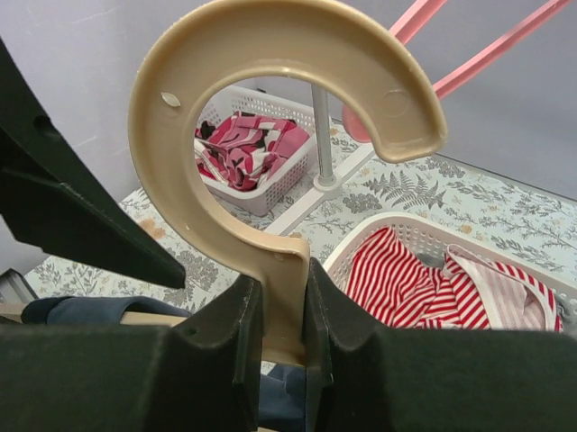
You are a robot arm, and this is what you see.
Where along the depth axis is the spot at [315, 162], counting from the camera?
Around 29 inches.
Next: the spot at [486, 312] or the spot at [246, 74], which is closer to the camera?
I'd say the spot at [246, 74].
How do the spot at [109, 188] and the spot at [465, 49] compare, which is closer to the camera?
The spot at [465, 49] is closer to the camera.
